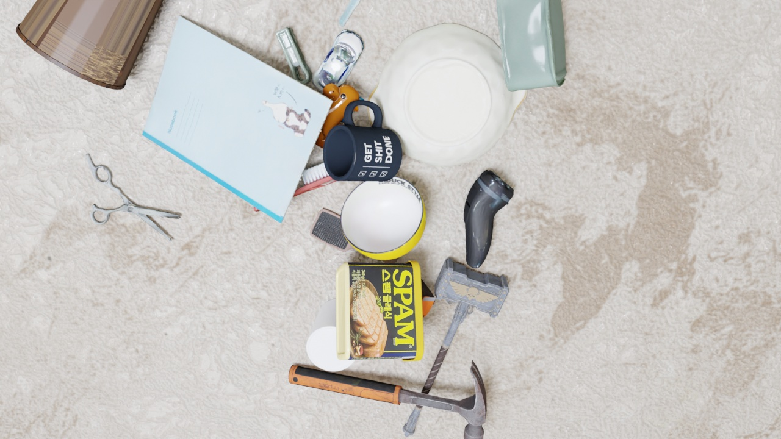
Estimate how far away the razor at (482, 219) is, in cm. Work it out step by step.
Edge pixels: (502, 180), (466, 263)
Real size across the view ~ 12.8 cm
Size in the image = sqrt((502 - 466)**2 + (263 - 180)**2) = 90 px
Focal length ~ 560 px
Depth = focal length * real size / size in the image = 560 * 12.8 / 90 = 79.6 cm
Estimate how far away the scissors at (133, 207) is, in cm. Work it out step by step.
Edge pixels: (85, 155), (179, 218)
Real size across the view ~ 16.8 cm
Size in the image = sqrt((179 - 85)**2 + (218 - 155)**2) = 113 px
Depth = focal length * real size / size in the image = 560 * 16.8 / 113 = 83.3 cm
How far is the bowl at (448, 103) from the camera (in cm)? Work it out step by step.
Edge pixels: (407, 37), (488, 150)
Real size across the view ~ 18.2 cm
Size in the image = sqrt((488 - 407)**2 + (150 - 37)**2) = 139 px
Depth = focal length * real size / size in the image = 560 * 18.2 / 139 = 73.3 cm
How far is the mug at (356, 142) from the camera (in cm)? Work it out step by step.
Edge pixels: (362, 99), (362, 181)
Real size across the view ~ 10.7 cm
Size in the image = 181 - 99 = 82 px
Depth = focal length * real size / size in the image = 560 * 10.7 / 82 = 73.1 cm
